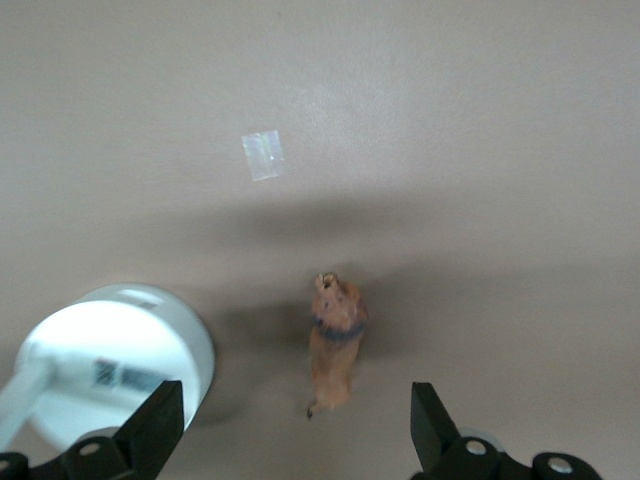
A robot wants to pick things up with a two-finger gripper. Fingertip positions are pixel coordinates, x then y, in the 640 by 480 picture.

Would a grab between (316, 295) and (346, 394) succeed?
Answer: No

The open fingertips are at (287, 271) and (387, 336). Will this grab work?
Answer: Yes

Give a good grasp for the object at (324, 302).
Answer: [[292, 336], [373, 342]]

